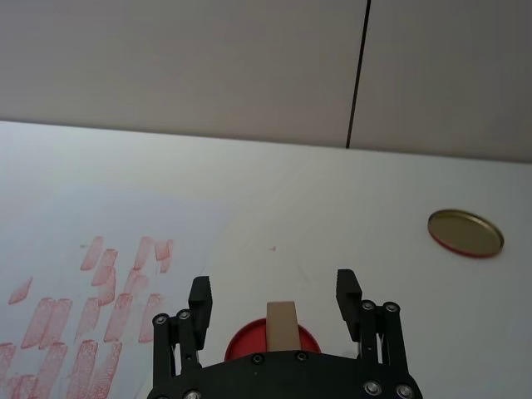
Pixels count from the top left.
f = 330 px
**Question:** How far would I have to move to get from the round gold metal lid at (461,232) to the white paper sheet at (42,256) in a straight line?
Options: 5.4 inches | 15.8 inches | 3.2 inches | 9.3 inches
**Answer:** 15.8 inches

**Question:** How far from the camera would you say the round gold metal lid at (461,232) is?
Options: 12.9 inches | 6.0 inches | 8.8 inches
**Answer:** 12.9 inches

